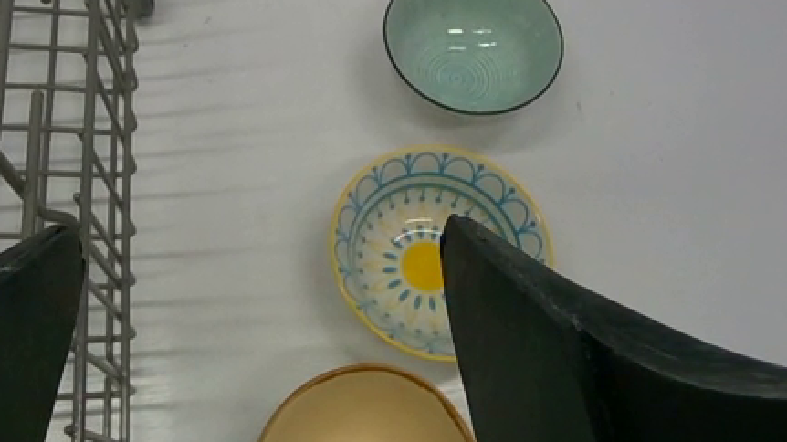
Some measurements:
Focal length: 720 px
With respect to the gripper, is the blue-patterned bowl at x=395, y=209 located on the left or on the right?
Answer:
right
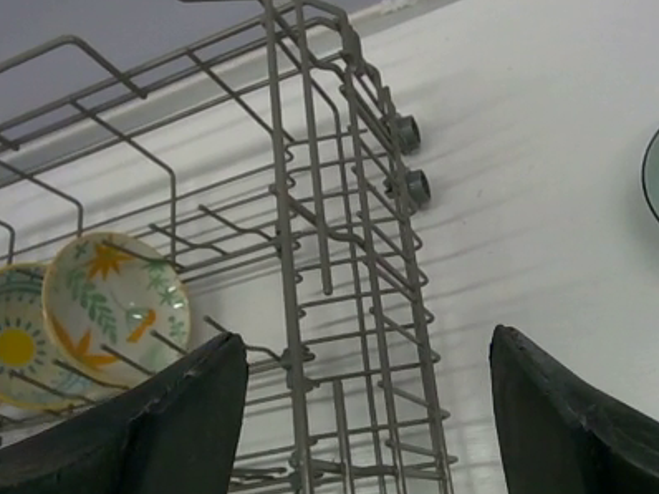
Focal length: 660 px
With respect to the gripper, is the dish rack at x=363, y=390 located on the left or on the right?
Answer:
left
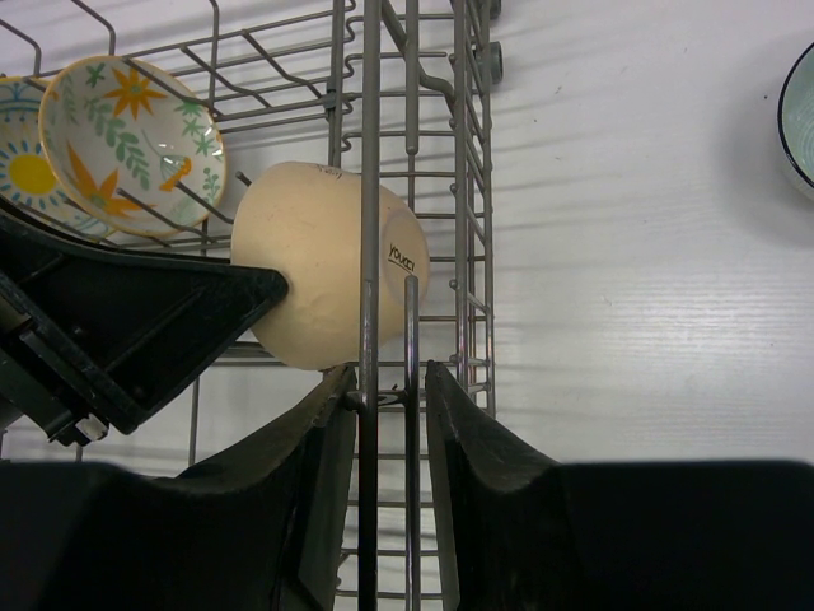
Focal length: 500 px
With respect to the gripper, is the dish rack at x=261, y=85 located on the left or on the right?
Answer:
left
